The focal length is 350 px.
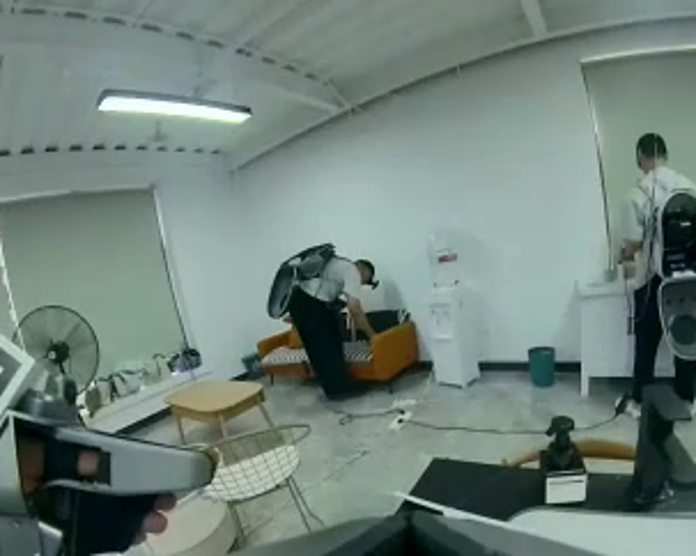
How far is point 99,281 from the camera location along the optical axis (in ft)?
10.826

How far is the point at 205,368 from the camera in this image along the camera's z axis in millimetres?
3854

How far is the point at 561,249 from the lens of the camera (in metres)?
2.379

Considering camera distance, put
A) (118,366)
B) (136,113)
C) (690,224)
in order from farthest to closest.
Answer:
(118,366), (136,113), (690,224)

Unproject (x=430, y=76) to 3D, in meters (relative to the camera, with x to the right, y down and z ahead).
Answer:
(0.652, -1.765, 2.838)

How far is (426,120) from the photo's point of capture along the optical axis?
9.582 feet

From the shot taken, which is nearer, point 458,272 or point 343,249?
point 458,272

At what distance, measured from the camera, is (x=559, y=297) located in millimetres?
2410

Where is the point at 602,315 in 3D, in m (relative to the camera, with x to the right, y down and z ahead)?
(1.622, 0.188, 1.847)

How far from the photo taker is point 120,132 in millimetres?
3029

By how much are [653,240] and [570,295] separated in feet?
3.447

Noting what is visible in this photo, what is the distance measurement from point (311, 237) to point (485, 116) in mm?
2087

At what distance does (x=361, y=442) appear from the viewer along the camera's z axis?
2.103 m

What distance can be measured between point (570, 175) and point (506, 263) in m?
0.850

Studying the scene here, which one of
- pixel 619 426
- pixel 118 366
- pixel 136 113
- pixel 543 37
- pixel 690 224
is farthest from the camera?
pixel 118 366

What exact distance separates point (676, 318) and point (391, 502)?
177.5 cm

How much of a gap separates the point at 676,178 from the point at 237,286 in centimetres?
433.7

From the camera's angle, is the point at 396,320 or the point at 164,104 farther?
the point at 396,320

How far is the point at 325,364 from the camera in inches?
110.65

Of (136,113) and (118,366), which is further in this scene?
(118,366)

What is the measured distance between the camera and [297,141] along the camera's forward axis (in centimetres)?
378.5

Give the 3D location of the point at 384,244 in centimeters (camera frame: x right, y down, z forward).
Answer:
(33.9, -31.8, 328.7)

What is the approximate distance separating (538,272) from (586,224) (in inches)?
20.84
